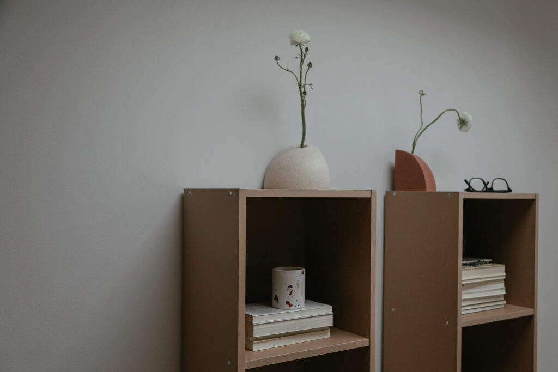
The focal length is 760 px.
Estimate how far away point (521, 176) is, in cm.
237.5
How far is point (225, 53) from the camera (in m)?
1.801
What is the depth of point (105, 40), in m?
1.665
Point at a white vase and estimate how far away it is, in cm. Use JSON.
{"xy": [298, 169], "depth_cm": 174.6}
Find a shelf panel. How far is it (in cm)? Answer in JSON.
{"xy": [307, 193], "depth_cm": 162.7}
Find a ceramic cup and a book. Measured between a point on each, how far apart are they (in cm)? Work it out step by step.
Ceramic cup: pixel (287, 287), depth ≈ 168.5 cm
Book: pixel (289, 325), depth ≈ 165.6 cm
Difference across the image ≈ 7.8 cm
Depth difference = 168.5 - 165.6 = 2.9 cm
Distance = √(difference across the image² + depth difference²) = √(7.8² + 2.9²) = 8.3 cm
